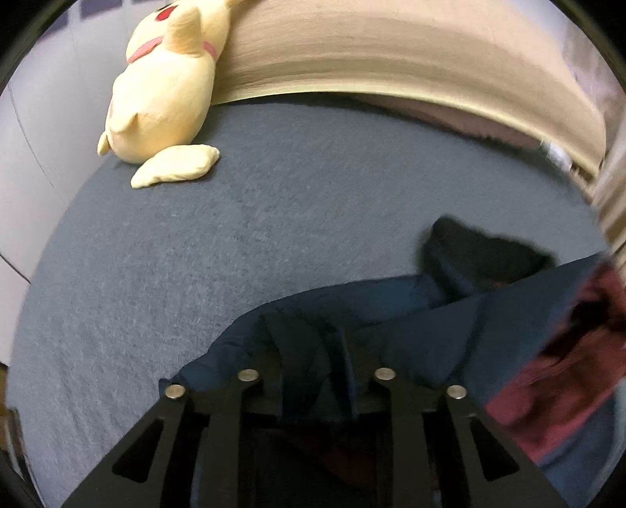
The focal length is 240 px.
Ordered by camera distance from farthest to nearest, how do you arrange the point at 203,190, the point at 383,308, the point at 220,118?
the point at 220,118 → the point at 203,190 → the point at 383,308

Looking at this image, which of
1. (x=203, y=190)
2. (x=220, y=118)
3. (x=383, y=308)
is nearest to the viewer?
(x=383, y=308)

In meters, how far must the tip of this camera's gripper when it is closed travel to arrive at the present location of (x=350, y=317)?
0.036

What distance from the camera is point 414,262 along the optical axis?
205 mm

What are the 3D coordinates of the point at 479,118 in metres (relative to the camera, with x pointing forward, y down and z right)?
(0.316, -0.295, 0.326)

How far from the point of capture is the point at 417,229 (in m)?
0.224

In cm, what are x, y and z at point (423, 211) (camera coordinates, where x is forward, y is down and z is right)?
(23.6, -6.1, 11.9)

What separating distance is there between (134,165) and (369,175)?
0.349 m

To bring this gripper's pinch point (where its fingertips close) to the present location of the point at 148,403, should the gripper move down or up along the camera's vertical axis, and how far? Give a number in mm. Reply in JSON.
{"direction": "down", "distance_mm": 63}

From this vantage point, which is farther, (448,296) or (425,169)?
(425,169)

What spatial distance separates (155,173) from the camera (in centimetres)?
22.8

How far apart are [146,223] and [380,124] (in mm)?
377

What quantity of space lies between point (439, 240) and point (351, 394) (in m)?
0.175

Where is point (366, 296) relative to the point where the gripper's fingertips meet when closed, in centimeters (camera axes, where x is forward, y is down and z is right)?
(3.5, -1.4, 3.7)

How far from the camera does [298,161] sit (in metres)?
0.262

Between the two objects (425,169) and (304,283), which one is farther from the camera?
(425,169)

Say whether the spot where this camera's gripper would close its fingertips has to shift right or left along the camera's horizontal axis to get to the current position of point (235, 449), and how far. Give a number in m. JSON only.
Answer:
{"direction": "left", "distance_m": 0.020}

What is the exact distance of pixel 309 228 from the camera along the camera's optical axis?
0.684 feet

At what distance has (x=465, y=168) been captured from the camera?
0.997 feet

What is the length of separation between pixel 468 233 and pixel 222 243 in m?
0.228

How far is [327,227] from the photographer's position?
0.210m

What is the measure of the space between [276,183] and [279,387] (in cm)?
21.0

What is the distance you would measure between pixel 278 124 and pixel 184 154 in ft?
0.525

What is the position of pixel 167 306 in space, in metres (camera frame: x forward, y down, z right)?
(0.161, 0.030, -0.115)

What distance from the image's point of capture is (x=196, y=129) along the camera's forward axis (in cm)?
27.0

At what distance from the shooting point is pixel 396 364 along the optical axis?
0.124 m
